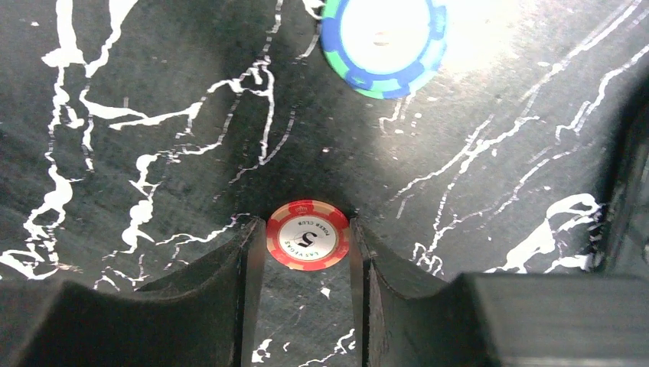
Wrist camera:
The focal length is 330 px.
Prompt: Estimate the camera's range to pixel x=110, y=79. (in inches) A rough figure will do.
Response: About 5 inches

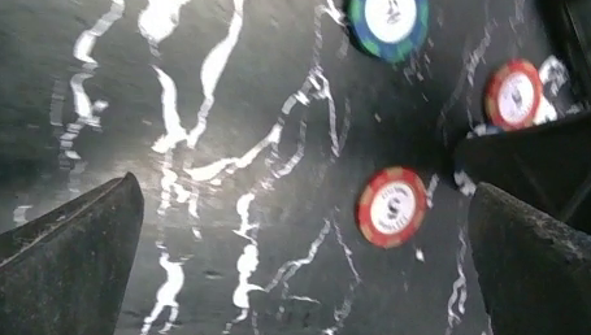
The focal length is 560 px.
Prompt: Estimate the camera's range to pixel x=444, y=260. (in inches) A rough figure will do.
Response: About 12 inches

